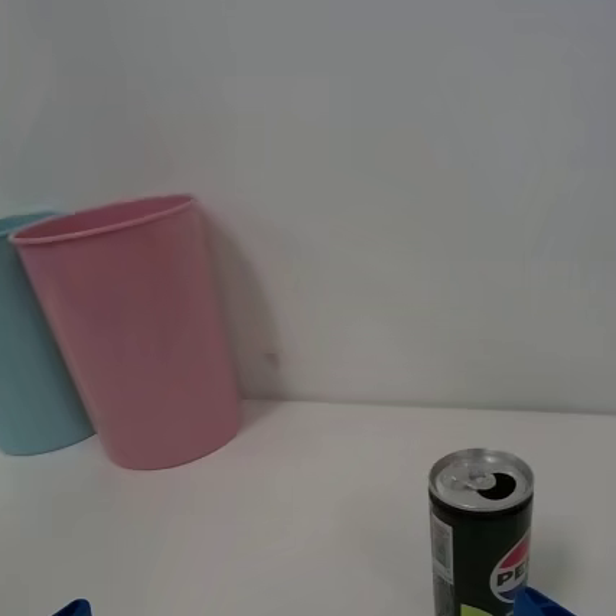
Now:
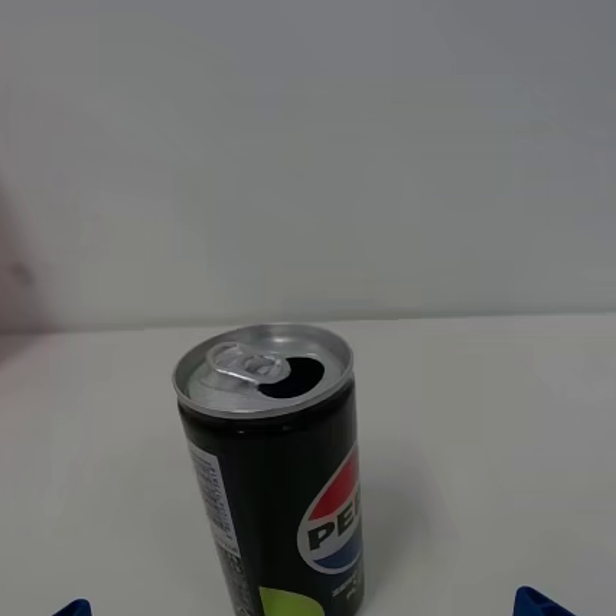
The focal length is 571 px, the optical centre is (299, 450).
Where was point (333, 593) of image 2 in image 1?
[506, 615]
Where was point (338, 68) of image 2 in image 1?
[533, 235]
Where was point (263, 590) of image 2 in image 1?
[463, 607]
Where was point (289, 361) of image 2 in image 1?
[495, 475]
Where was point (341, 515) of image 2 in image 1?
[517, 568]
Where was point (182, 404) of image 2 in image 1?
[432, 493]
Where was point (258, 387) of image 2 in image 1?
[477, 491]
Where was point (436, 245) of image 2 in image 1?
[603, 360]
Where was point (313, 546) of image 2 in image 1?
[499, 583]
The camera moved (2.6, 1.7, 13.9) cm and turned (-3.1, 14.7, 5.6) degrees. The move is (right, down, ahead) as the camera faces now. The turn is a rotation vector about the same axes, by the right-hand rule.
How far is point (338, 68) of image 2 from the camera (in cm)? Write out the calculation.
Same point in image 1: (533, 235)
Lens distortion: too large to triangulate
Estimated depth ≈ 33.2 cm
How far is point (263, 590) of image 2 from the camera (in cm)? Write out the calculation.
Same point in image 1: (463, 607)
Lens distortion: small
With the camera's turn undone = (463, 607) rotated by (3.1, -14.7, -5.6) degrees = (323, 560)
Disparity in x = 323 − 263 = 60 px
Pixels from centre = 323 − 299 = 24 px
Depth = (focal length × move right − pixels from centre × move ahead) ÷ disparity = (571 × 2.6 − 24 × 13.9) ÷ 60 = (1484.6 − 333.6) ÷ 60 = 1151 ÷ 60 = 19.2 cm
